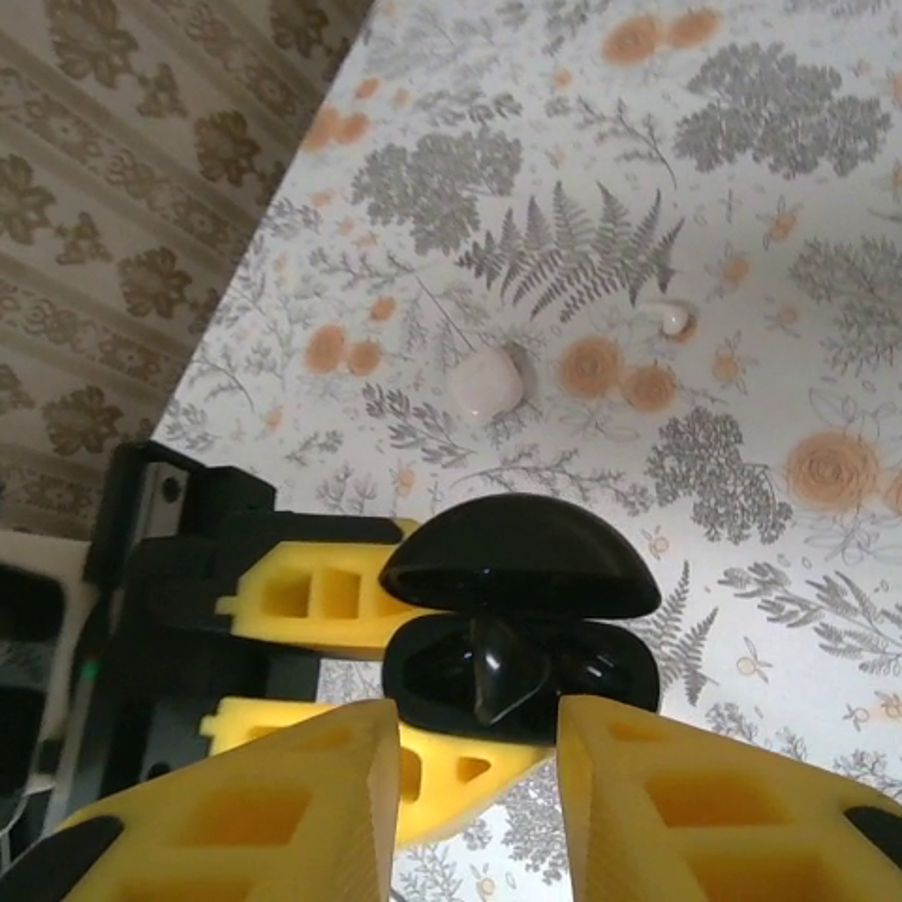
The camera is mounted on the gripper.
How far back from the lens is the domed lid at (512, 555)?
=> About 117 millimetres
